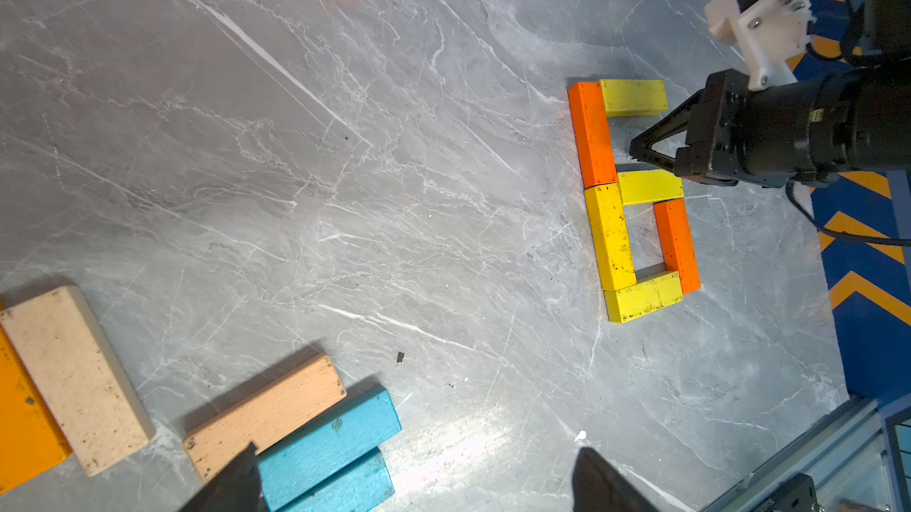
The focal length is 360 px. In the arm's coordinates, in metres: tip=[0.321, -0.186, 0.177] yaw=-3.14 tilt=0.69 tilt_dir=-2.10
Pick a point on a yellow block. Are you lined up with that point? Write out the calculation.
Yellow block: at (612, 244)
Spot straight below the gripper: (332, 374)
Offset right in the image ≈ 0.249 m
Offset up in the image ≈ 0.093 m
Image right, in the arm's axes = (cos(yaw), sin(yaw)) = (cos(-3.14), sin(-3.14)) = (-1.000, -0.002)
Image up, in the arm's axes = (-sin(yaw), cos(yaw)) = (0.002, -1.000)
Move = offset right · image right + offset up · image up = 0.249 · (-1.000, -0.002) + 0.093 · (0.002, -1.000) = (-0.249, -0.093) m
New position = tip + move = (0.321, -0.186) + (-0.249, -0.093) = (0.072, -0.279) m
Length of the move = √((-0.249)² + (-0.093)²) = 0.266 m
Lined up (within 0.02 m)? 0.266 ≥ 0.02, so no
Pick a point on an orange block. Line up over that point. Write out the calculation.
Orange block: at (8, 427)
Spot straight below the gripper: (332, 374)
Offset right in the image ≈ -0.153 m
Offset up in the image ≈ -0.015 m
Image right, in the arm's axes = (cos(yaw), sin(yaw)) = (cos(-3.14), sin(-3.14)) = (-1.000, -0.002)
Image up, in the arm's axes = (-sin(yaw), cos(yaw)) = (0.002, -1.000)
Move = offset right · image right + offset up · image up = -0.153 · (-1.000, -0.002) + (-0.015) · (0.002, -1.000) = (0.153, 0.015) m
New position = tip + move = (0.321, -0.186) + (0.153, 0.015) = (0.474, -0.171) m
Length of the move = √(0.153² + 0.015²) = 0.154 m
Lined up already (within 0.02 m)? 0.154 ≥ 0.02, so no
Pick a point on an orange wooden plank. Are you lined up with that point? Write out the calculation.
Orange wooden plank: at (669, 212)
Spot straight below the gripper: (332, 374)
Offset right in the image ≈ 0.330 m
Offset up in the image ≈ 0.127 m
Image right, in the arm's axes = (cos(yaw), sin(yaw)) = (cos(-3.14), sin(-3.14)) = (-1.000, -0.002)
Image up, in the arm's axes = (-sin(yaw), cos(yaw)) = (0.002, -1.000)
Move = offset right · image right + offset up · image up = 0.330 · (-1.000, -0.002) + 0.127 · (0.002, -1.000) = (-0.330, -0.128) m
New position = tip + move = (0.321, -0.186) + (-0.330, -0.128) = (-0.009, -0.314) m
Length of the move = √((-0.330)² + (-0.128)²) = 0.354 m
Lined up (within 0.02 m)? 0.354 ≥ 0.02, so no
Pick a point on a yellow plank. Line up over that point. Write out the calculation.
Yellow plank: at (648, 187)
Spot straight below the gripper: (332, 374)
Offset right in the image ≈ 0.299 m
Offset up in the image ≈ 0.148 m
Image right, in the arm's axes = (cos(yaw), sin(yaw)) = (cos(-3.14), sin(-3.14)) = (-1.000, -0.002)
Image up, in the arm's axes = (-sin(yaw), cos(yaw)) = (0.002, -1.000)
Move = offset right · image right + offset up · image up = 0.299 · (-1.000, -0.002) + 0.148 · (0.002, -1.000) = (-0.299, -0.149) m
New position = tip + move = (0.321, -0.186) + (-0.299, -0.149) = (0.022, -0.335) m
Length of the move = √((-0.299)² + (-0.149)²) = 0.334 m
Lined up already (within 0.02 m)? 0.334 ≥ 0.02, so no
